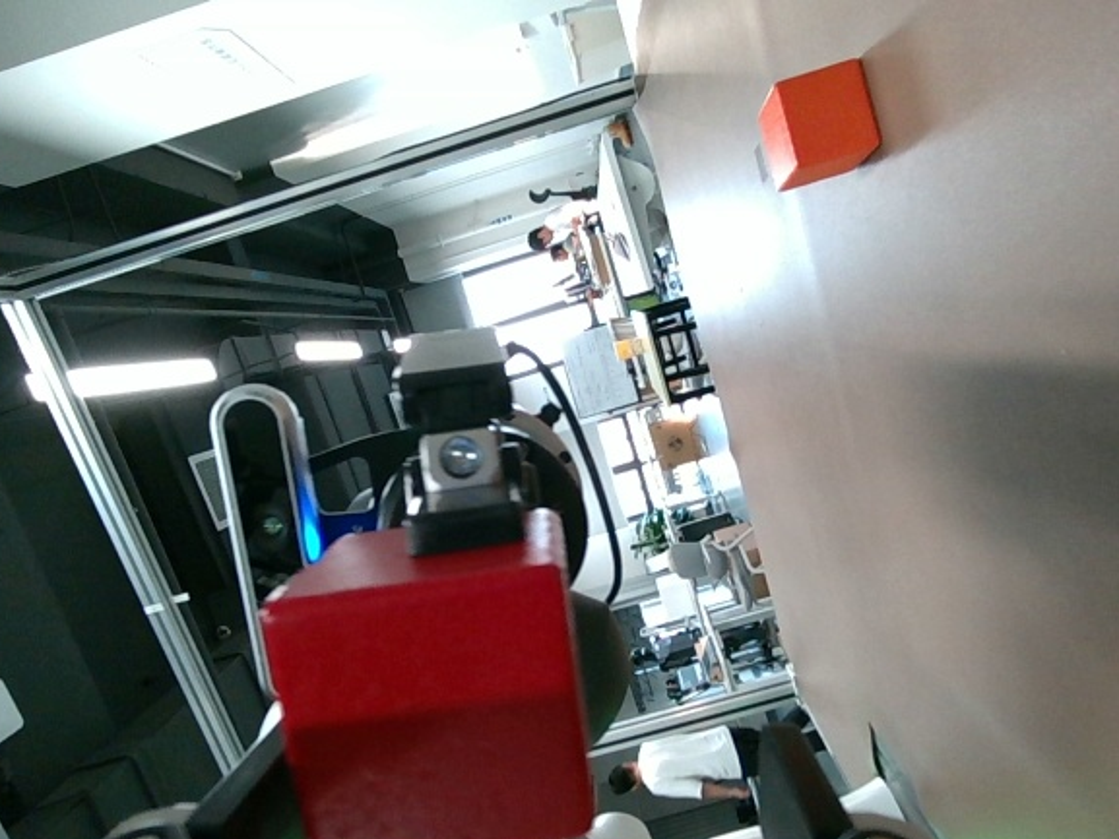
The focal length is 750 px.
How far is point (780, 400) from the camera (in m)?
0.858
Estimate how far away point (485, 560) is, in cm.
13.2
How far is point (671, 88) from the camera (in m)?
0.961
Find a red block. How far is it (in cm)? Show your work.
Location: (425, 677)
Edges: (284, 710), (576, 674)
Size in pixels = sqrt((576 - 284)^2 + (710 - 674)^2) = 294 px
True size: about 5.0 cm
Depth = focal length * true size / size in pixels = 750 * 5.0 / 294 = 12.8 cm
